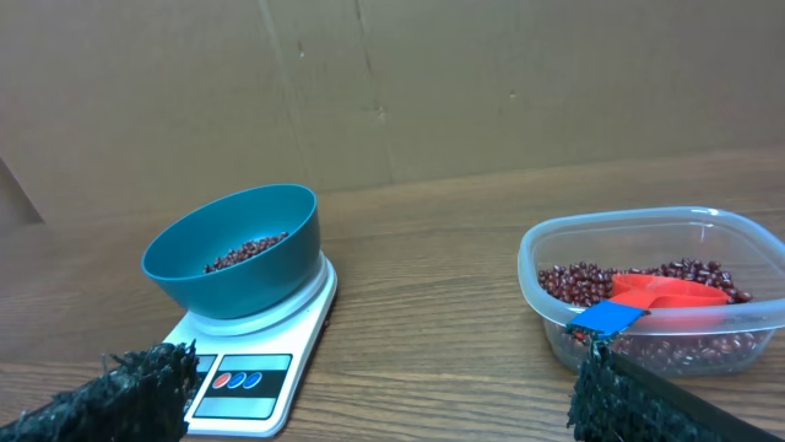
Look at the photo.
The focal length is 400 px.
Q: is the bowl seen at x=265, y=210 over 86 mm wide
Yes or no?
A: Yes
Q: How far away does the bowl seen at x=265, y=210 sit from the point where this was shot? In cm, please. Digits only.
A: 44.9
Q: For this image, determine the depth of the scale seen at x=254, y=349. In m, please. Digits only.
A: 0.341
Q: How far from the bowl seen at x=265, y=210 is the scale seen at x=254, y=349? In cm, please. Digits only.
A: 16.4
